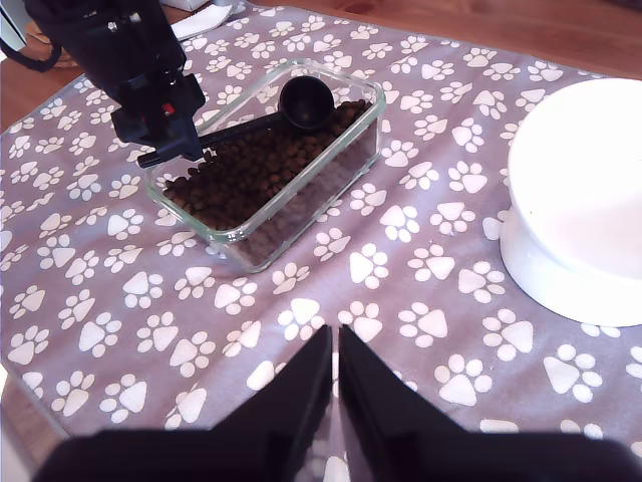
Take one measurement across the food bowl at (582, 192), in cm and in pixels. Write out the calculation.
Actual span ~ 14.4 cm
Opposite edges: (570, 85), (570, 318)
Apparent span = 318 - 85 = 233 px
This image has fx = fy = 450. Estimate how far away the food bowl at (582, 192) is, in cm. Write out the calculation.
Depth = focal length * actual span / apparent span = 450 * 14.4 / 233 = 27.8 cm
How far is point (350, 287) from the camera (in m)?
0.332
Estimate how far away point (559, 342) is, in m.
0.282
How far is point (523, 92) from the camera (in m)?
0.421
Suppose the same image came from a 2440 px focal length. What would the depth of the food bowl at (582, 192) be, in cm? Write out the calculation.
Depth = focal length * actual span / apparent span = 2440 * 14.4 / 233 = 150.8 cm
